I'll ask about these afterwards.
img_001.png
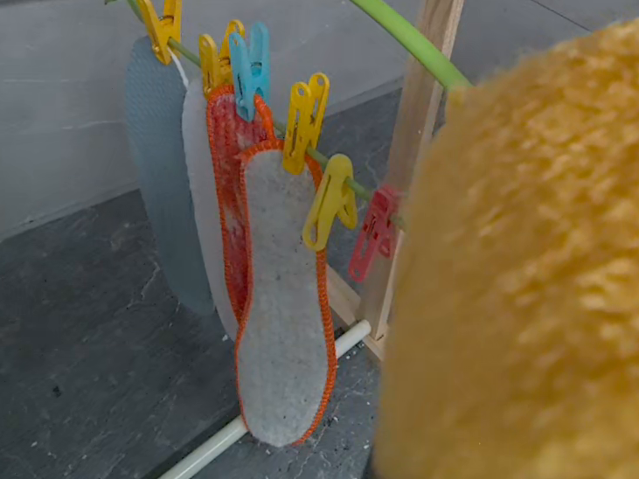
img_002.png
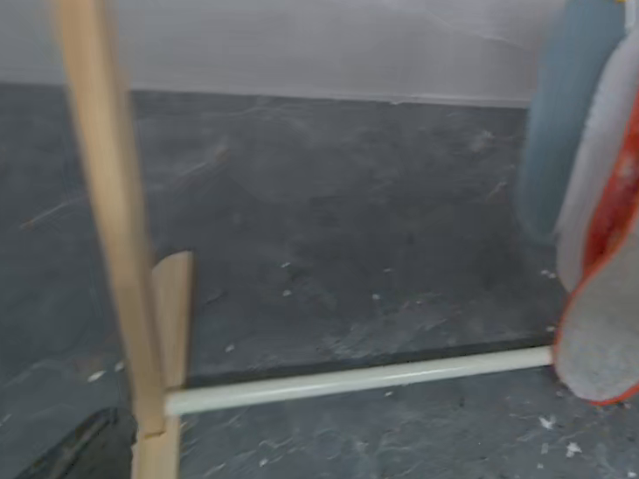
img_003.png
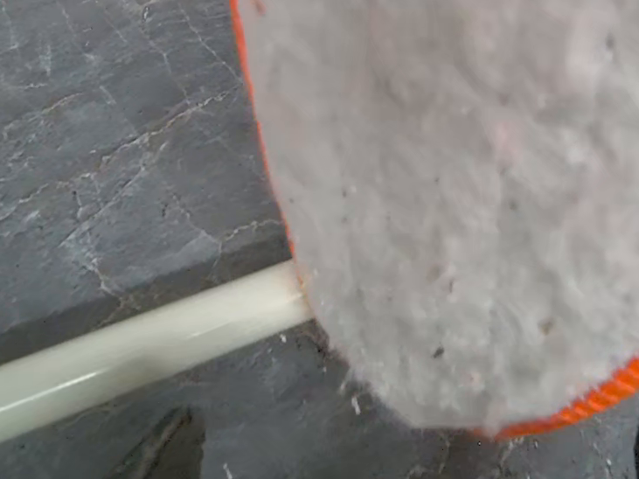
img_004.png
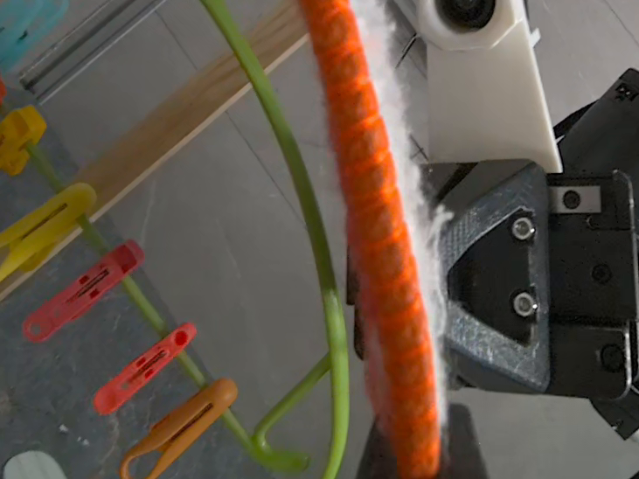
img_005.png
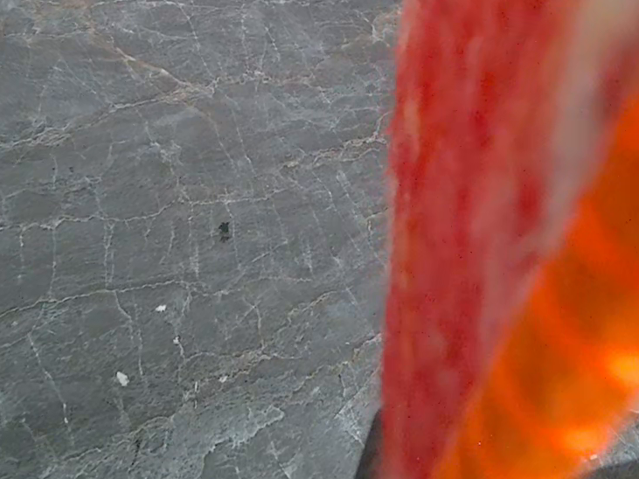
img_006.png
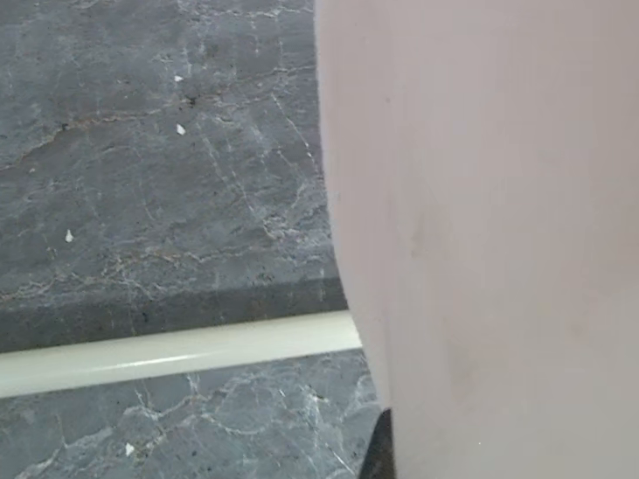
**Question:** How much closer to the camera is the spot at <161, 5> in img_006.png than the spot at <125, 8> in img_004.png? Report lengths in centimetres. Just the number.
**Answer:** 53.5

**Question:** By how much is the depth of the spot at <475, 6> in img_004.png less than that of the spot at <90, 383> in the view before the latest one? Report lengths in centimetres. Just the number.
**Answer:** 6.1

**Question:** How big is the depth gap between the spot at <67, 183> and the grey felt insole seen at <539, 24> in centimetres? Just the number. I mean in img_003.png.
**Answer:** 12.9

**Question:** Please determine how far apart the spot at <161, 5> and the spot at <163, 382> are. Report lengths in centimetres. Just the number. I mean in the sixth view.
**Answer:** 16.2

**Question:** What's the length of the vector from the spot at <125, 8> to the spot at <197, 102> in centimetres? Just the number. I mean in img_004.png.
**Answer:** 52.8

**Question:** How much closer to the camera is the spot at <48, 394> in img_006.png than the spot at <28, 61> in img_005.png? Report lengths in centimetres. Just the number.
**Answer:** 5.4

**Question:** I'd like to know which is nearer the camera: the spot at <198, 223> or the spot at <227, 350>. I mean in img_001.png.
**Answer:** spot at <198, 223>

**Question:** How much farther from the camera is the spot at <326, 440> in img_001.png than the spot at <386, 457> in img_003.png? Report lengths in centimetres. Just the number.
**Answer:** 37.6

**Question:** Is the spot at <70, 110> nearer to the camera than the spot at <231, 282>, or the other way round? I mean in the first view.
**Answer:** spot at <231, 282>

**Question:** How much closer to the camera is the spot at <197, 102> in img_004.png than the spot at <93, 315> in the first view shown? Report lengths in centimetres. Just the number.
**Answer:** 19.6

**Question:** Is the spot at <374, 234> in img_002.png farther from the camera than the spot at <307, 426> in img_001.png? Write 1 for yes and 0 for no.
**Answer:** 1

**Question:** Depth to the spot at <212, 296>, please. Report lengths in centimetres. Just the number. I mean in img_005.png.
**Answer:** 26.5

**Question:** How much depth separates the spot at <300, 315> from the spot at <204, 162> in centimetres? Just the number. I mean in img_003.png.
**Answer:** 4.0

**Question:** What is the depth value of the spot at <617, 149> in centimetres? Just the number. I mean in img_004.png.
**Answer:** 23.1

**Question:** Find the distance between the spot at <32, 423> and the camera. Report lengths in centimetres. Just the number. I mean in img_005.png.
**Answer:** 24.2

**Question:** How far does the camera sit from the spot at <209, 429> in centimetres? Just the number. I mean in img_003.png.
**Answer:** 14.5

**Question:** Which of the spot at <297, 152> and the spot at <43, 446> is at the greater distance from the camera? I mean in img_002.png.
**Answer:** spot at <297, 152>

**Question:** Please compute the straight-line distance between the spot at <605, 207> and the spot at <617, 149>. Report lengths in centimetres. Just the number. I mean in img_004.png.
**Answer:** 6.6

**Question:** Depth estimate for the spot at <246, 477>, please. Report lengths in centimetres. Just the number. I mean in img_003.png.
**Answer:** 14.0

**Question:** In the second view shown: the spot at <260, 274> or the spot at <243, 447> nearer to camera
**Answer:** spot at <243, 447>

